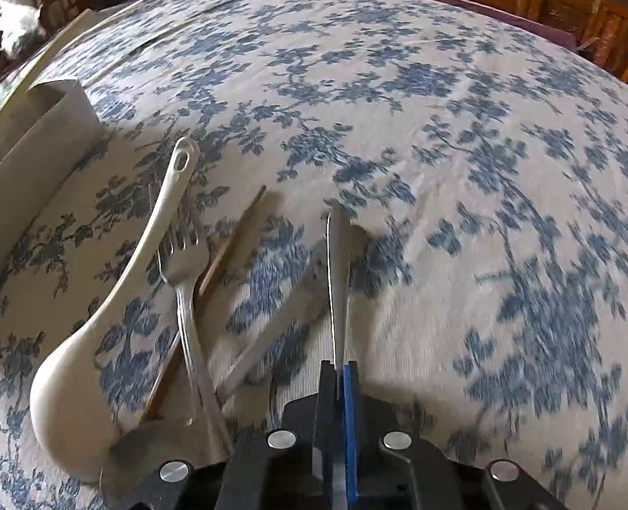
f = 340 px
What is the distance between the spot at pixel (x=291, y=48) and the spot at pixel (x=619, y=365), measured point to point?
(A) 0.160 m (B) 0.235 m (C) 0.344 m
(C) 0.344 m
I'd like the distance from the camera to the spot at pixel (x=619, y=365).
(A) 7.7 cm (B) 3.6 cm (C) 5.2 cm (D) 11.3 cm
(D) 11.3 cm
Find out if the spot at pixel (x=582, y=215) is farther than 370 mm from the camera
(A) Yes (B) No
(B) No
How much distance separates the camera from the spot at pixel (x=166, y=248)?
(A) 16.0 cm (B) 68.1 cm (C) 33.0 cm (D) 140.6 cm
(A) 16.0 cm
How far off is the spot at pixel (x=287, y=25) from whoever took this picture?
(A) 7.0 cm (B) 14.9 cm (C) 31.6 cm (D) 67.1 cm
(C) 31.6 cm
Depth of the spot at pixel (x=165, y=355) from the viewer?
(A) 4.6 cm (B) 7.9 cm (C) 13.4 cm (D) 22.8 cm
(C) 13.4 cm
